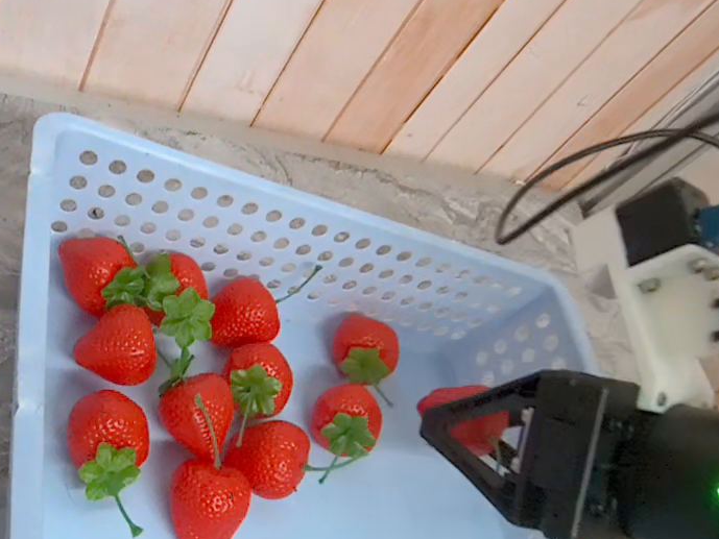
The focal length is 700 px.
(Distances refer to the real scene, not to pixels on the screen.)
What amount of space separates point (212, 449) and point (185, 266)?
9.2 centimetres

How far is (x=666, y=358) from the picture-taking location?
1.083 ft

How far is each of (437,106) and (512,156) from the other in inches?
4.95

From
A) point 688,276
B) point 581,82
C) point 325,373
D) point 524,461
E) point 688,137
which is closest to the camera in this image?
point 524,461

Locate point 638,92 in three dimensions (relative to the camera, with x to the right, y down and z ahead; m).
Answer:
(0.222, -0.133, 0.730)

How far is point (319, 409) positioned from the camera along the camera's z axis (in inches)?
15.18

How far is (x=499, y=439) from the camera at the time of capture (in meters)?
0.37

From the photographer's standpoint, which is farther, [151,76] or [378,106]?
[378,106]

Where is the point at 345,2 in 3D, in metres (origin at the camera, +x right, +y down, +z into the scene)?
(-0.016, -0.163, 0.519)

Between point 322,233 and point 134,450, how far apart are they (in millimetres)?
157

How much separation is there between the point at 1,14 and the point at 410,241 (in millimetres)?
271

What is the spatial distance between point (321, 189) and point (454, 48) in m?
0.14

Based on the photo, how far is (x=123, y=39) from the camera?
0.46 meters

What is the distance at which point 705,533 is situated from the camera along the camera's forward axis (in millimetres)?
292

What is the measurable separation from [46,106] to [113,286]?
5.72 inches

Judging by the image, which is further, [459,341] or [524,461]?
[459,341]

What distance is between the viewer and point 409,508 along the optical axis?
0.42 metres

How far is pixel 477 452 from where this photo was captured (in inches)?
14.63

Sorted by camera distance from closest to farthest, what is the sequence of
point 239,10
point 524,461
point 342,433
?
1. point 524,461
2. point 342,433
3. point 239,10

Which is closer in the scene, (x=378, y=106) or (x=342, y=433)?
(x=342, y=433)

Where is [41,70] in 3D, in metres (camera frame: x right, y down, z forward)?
(-0.205, -0.123, 0.444)

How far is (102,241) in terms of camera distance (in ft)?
1.10

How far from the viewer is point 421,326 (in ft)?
1.58
